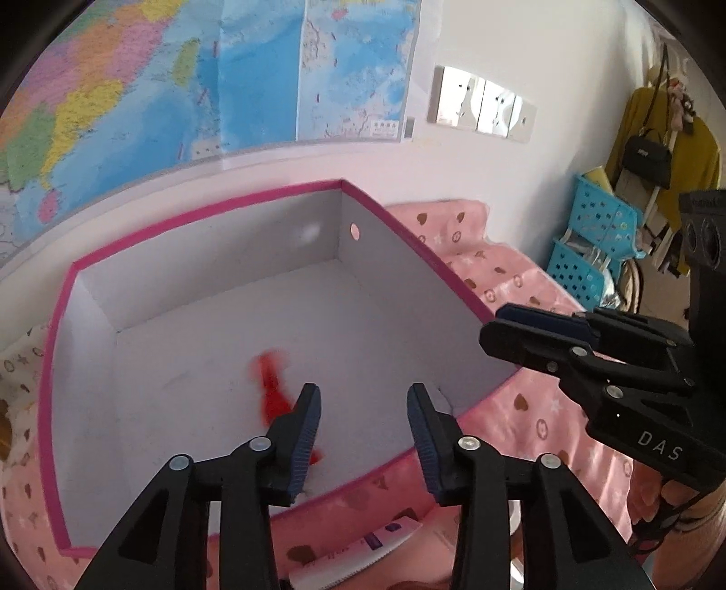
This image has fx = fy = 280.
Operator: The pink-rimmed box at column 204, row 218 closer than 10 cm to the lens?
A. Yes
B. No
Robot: B
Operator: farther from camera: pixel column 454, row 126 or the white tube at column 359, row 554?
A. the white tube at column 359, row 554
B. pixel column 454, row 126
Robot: B
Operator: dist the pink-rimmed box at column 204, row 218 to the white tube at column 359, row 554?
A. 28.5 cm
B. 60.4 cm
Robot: A
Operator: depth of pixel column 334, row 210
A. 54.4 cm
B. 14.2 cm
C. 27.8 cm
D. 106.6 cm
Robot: C
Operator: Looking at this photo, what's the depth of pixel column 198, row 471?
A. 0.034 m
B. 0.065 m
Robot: B
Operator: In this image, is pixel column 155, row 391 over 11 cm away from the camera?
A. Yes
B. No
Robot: A
